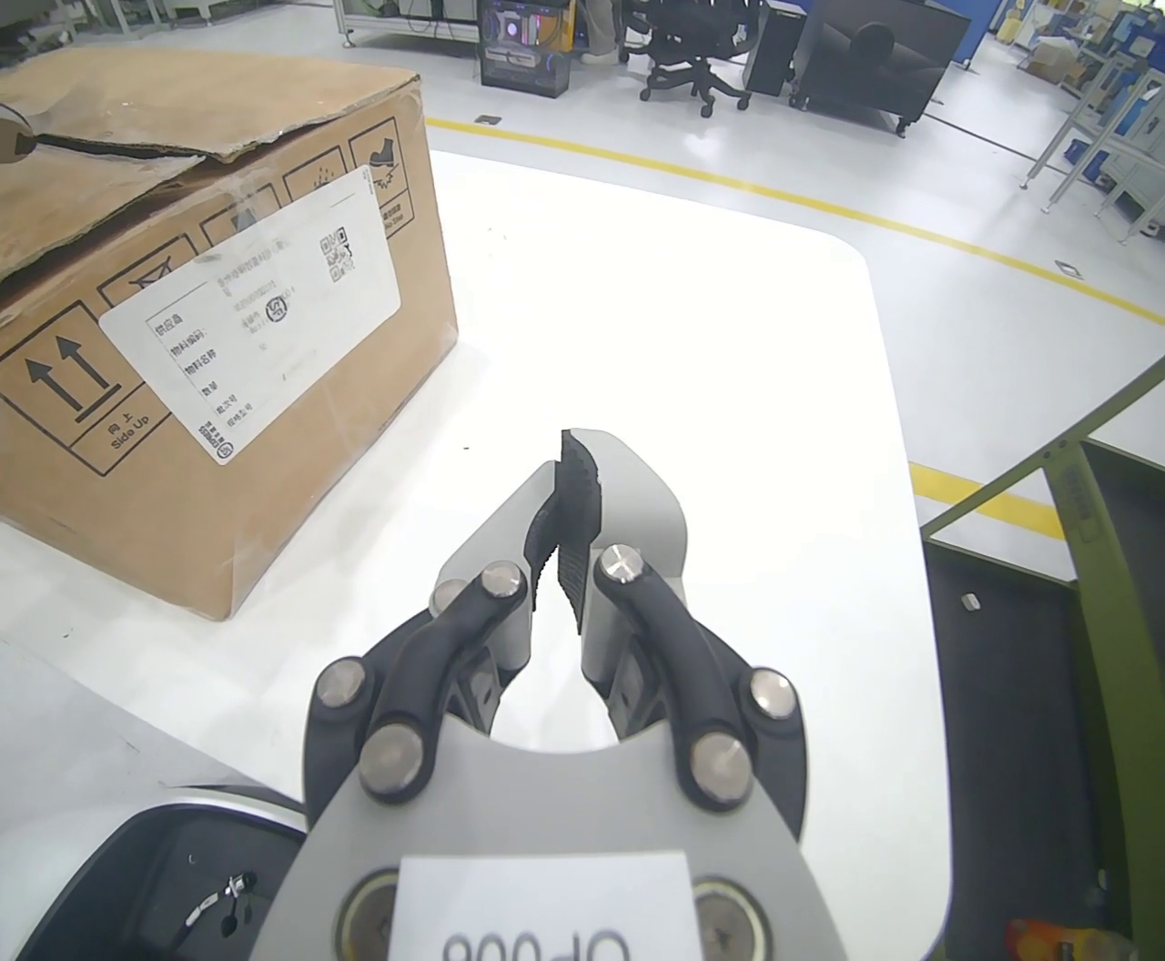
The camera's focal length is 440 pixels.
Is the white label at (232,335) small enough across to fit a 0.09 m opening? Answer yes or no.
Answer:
Yes
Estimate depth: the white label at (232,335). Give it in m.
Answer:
About 0.166 m
